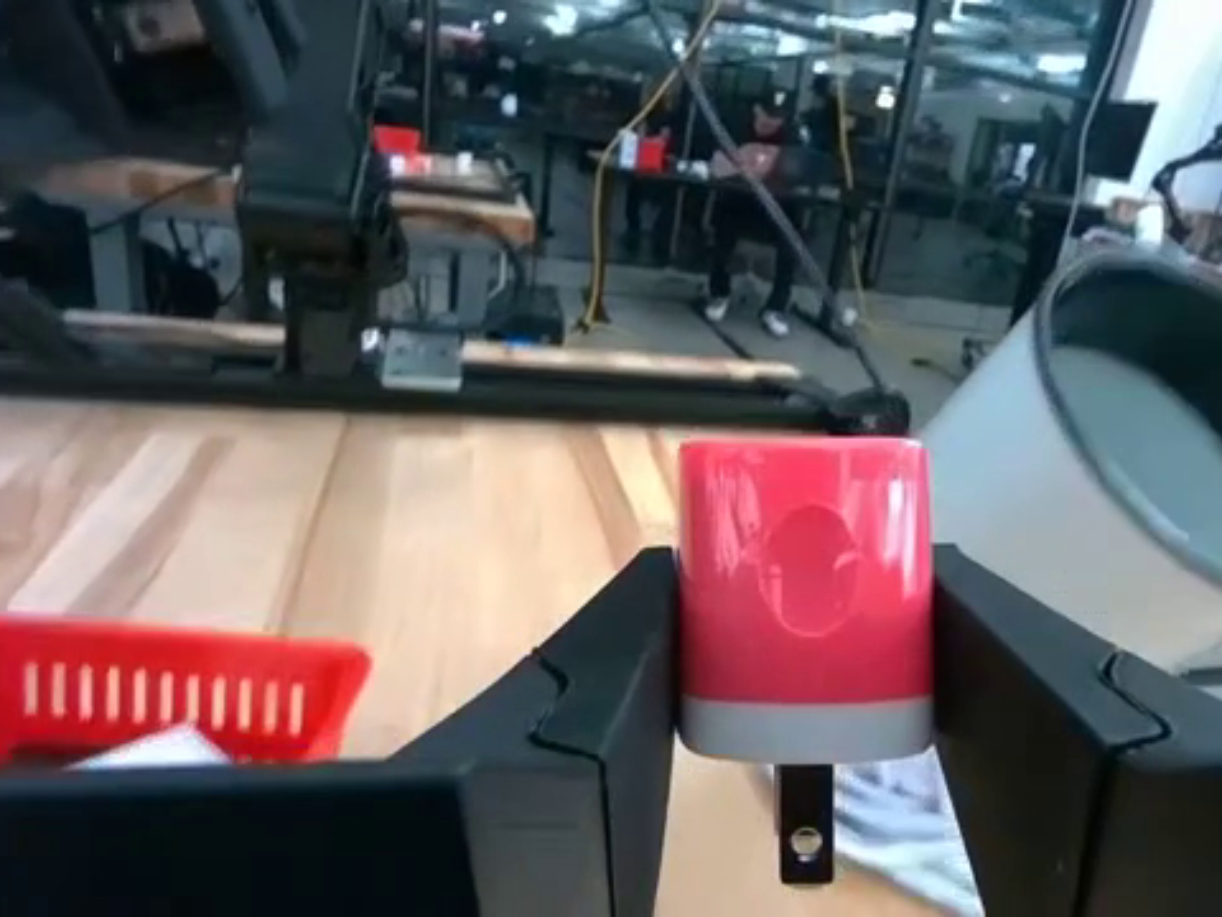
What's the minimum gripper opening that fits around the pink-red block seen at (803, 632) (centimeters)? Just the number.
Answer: 2.6
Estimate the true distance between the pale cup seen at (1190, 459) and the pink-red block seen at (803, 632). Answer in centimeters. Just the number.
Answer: 21.7
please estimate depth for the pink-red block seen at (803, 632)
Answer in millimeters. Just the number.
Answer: 84
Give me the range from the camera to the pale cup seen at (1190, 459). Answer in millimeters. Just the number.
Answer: 255
